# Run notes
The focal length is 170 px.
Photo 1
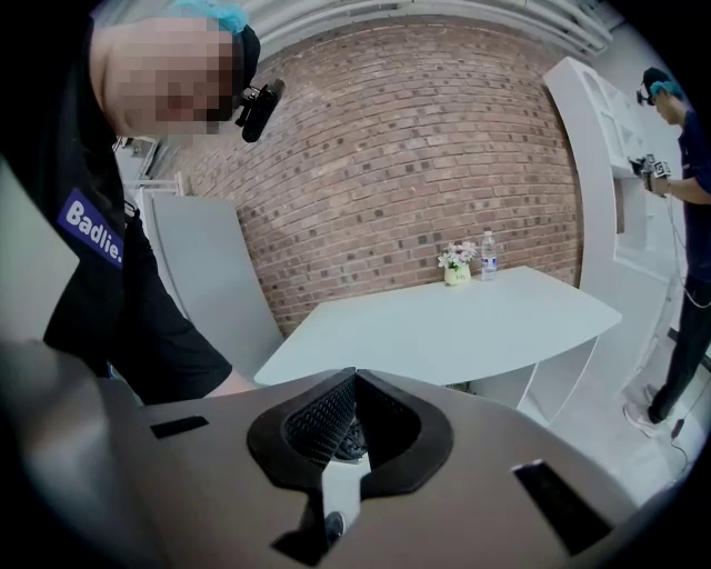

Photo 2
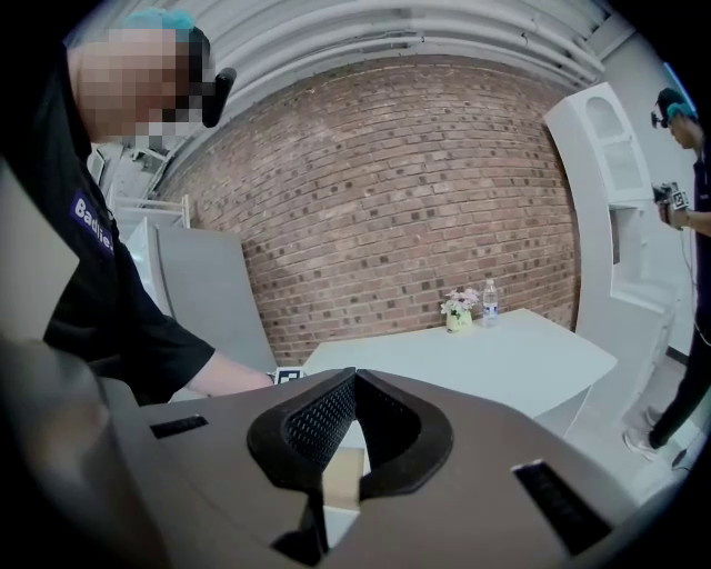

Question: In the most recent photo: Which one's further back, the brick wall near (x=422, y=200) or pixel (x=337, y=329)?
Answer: pixel (x=337, y=329)

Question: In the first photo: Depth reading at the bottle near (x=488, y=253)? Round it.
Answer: 25 inches

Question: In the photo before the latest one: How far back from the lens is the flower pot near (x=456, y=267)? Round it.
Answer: 27 inches

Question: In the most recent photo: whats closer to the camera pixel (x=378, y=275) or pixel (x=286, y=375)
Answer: pixel (x=286, y=375)

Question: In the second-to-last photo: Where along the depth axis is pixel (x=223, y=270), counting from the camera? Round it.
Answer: 28 inches

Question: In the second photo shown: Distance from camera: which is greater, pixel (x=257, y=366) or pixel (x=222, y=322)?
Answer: pixel (x=257, y=366)

